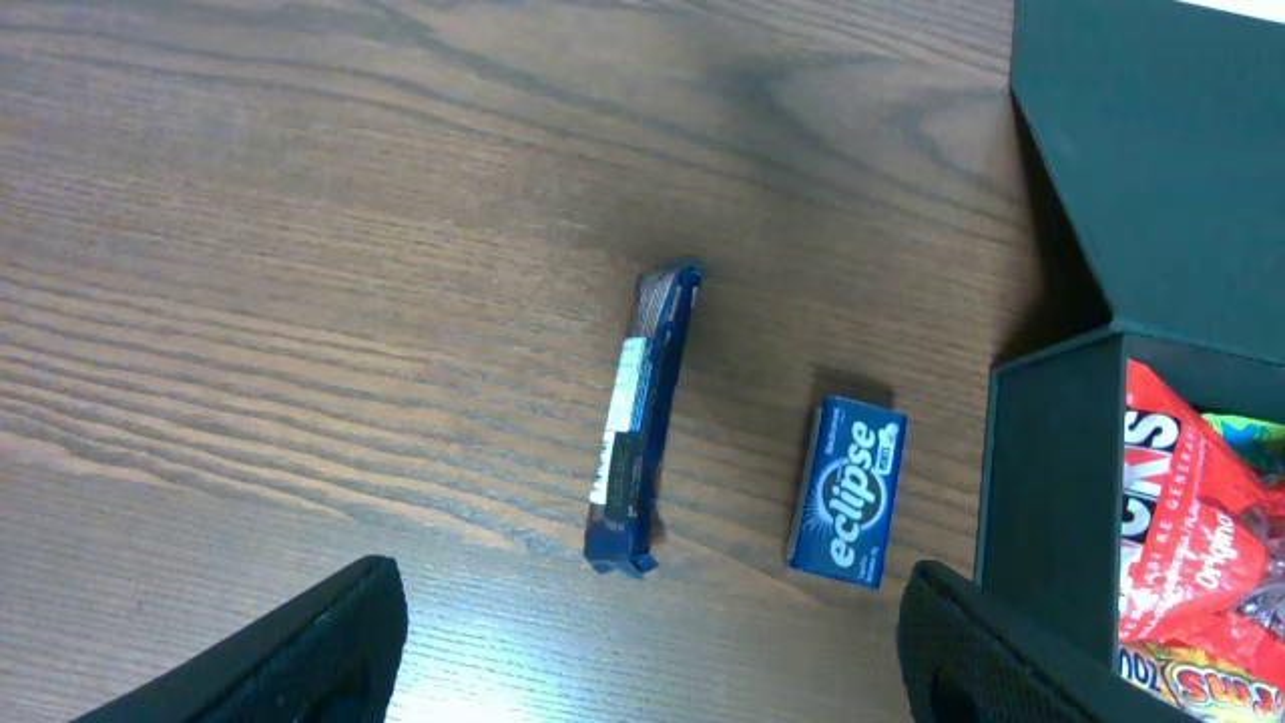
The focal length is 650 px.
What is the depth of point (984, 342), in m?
0.323
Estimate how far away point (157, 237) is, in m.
0.305
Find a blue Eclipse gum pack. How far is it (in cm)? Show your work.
Location: (840, 531)
Opposite edges: (831, 576), (867, 403)
Size in the image = √((867 - 831)² + (576 - 403)²) = 177 px
Real size ≈ 7.6 cm
Depth = focal length × real size / size in the image = 650 × 7.6 / 177 = 27.9 cm
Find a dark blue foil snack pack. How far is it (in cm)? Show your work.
Location: (623, 495)
Opposite edges: (616, 570), (664, 268)
Size in the image = √((664 - 616)² + (570 - 268)²) = 306 px
Real size ≈ 13.3 cm
Depth = focal length × real size / size in the image = 650 × 13.3 / 306 = 28.3 cm
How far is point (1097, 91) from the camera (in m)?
0.351
